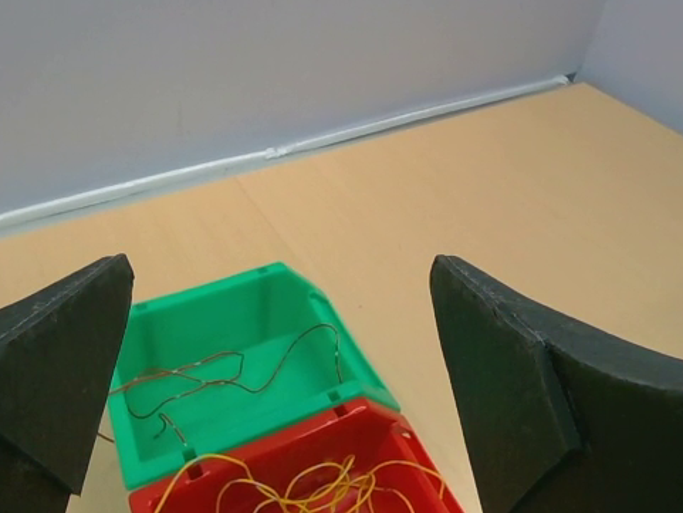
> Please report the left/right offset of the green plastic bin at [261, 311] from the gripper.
Left: 2.5 centimetres.
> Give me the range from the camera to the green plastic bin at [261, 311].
42.5 centimetres.
